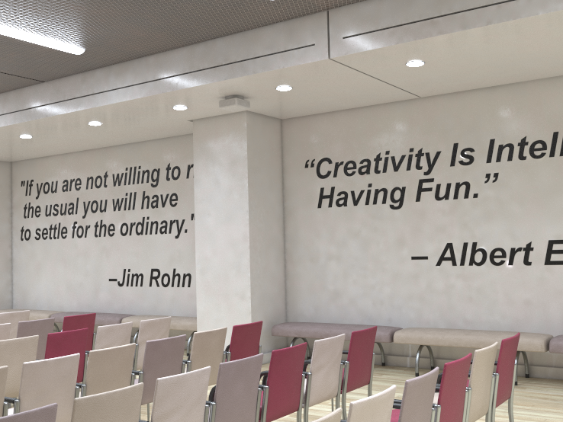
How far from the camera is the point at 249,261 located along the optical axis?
9.29 metres

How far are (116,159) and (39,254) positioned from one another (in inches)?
110

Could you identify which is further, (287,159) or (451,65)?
(287,159)

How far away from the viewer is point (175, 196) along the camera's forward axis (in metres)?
11.3

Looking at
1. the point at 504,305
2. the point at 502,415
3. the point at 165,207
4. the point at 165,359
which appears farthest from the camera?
the point at 165,207

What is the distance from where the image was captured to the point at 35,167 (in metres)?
13.5

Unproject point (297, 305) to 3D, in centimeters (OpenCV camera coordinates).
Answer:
(23, 137, 984)

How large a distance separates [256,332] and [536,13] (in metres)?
3.81

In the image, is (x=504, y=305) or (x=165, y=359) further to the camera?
(x=504, y=305)

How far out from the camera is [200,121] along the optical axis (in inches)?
389

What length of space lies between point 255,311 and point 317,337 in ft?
3.19

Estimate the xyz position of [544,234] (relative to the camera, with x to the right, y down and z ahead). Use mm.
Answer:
(3085, 273, 7898)

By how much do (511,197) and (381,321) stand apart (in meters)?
2.38

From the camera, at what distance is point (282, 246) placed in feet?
32.7

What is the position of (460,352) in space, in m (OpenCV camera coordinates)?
(2.24, 1.77, 8.43)

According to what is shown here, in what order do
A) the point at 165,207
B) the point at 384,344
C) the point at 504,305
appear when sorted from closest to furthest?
1. the point at 504,305
2. the point at 384,344
3. the point at 165,207

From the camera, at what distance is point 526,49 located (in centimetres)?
669

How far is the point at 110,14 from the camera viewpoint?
22.5 ft

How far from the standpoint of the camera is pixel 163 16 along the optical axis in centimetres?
697

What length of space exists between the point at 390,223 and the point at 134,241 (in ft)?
16.1

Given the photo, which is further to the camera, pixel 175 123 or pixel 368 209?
pixel 175 123

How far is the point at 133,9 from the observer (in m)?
6.75

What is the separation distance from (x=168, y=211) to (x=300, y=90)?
13.4ft
